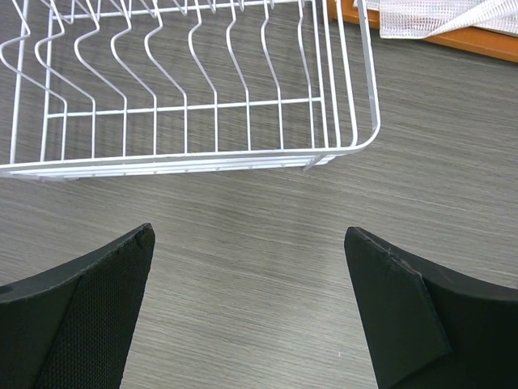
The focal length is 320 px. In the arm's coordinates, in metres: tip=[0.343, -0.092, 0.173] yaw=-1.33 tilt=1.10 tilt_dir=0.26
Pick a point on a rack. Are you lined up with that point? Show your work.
Rack: pixel (150, 113)
Going straight down, the gripper lands at: (258, 251)
Error right in the image ≈ -0.112 m
Error up in the image ≈ 0.141 m
Image right, in the arm's axes = (cos(yaw), sin(yaw)) = (cos(-1.33), sin(-1.33)) = (0.238, -0.971)
Image up, in the arm's axes = (-sin(yaw), cos(yaw)) = (0.971, 0.238)
Move = error right · image right + error up · image up = -0.112 · (0.238, -0.971) + 0.141 · (0.971, 0.238) = (0.110, 0.142) m
Target = tip + move = (0.343, -0.092) + (0.110, 0.142) = (0.453, 0.050) m
Length of the move = √(0.110² + 0.142²) = 0.180 m
Lined up (within 0.02 m)? 0.180 ≥ 0.02, so no
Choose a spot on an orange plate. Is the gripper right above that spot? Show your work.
Orange plate: pixel (473, 40)
Going straight down, the gripper lands at: (258, 251)
Error right in the image ≈ 0.208 m
Error up in the image ≈ 0.198 m
Image right, in the arm's axes = (cos(yaw), sin(yaw)) = (cos(-1.33), sin(-1.33)) = (0.238, -0.971)
Image up, in the arm's axes = (-sin(yaw), cos(yaw)) = (0.971, 0.238)
Move = error right · image right + error up · image up = 0.208 · (0.238, -0.971) + 0.198 · (0.971, 0.238) = (0.242, -0.155) m
Target = tip + move = (0.343, -0.092) + (0.242, -0.155) = (0.585, -0.247) m
Length of the move = √(0.242² + (-0.155)²) = 0.287 m
Lined up (within 0.02 m)? 0.287 ≥ 0.02, so no
